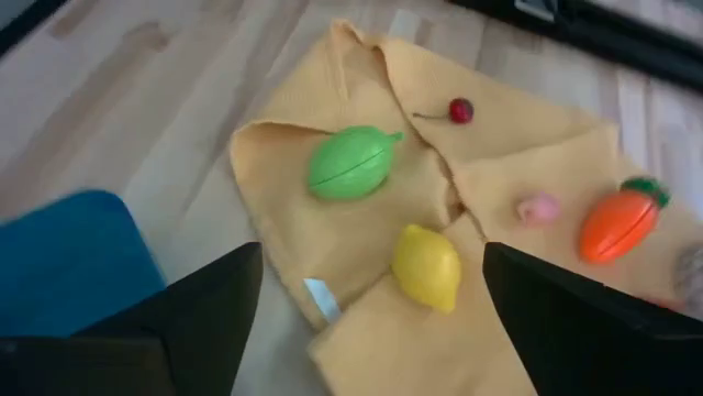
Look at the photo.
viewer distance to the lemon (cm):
22
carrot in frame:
YES
